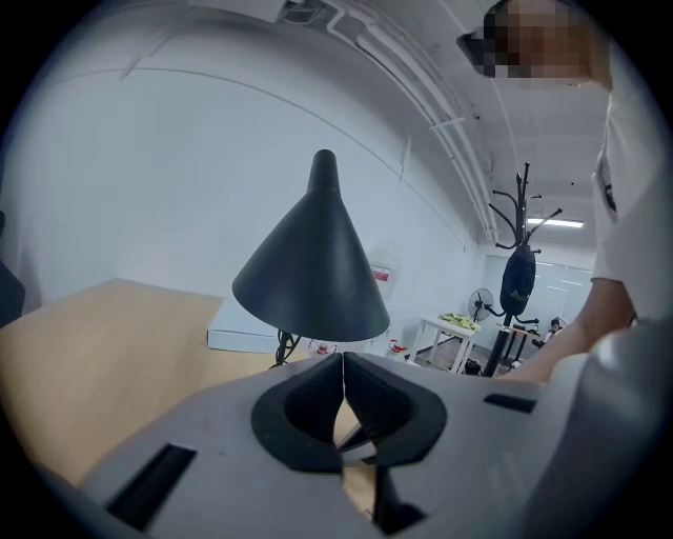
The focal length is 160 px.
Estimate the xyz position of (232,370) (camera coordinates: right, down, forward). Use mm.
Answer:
(-270, 248, 321)

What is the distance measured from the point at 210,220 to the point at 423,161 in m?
2.350

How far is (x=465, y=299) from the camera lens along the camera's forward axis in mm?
3408

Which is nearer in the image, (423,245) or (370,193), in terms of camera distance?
(370,193)

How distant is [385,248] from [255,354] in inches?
42.49

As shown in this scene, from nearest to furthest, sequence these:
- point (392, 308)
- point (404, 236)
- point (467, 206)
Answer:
point (392, 308) < point (404, 236) < point (467, 206)

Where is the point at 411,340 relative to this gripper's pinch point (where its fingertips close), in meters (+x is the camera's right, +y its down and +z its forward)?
(1.025, 0.919, 1.943)

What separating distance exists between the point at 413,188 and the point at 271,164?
152.3cm

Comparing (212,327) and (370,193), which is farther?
(370,193)

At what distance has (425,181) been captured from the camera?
173.7 cm

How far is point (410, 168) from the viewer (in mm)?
1544

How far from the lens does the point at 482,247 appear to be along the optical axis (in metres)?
3.398

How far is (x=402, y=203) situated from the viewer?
4.976 feet

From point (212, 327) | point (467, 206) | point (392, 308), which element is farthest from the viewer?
point (467, 206)

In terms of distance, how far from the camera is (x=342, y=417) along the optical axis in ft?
0.906

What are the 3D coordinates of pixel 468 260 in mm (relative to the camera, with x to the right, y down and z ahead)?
(3020, -282, 3110)

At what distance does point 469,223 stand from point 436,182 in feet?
6.054

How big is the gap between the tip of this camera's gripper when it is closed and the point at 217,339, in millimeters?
459

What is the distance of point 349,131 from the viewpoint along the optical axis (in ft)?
3.498

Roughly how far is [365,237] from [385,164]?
30.56 inches

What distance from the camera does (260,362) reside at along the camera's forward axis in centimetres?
38.7

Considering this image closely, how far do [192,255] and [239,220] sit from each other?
325mm

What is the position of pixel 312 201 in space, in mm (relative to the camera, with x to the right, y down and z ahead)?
(-25, -66, 139)

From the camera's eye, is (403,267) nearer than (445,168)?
Yes

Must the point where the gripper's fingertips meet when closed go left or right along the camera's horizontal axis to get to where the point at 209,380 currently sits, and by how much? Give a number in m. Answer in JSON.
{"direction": "left", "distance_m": 0.301}

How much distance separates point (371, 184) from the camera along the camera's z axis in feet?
4.153

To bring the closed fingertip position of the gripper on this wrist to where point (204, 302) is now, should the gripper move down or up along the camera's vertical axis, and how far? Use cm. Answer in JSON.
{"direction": "down", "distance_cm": 9.5}
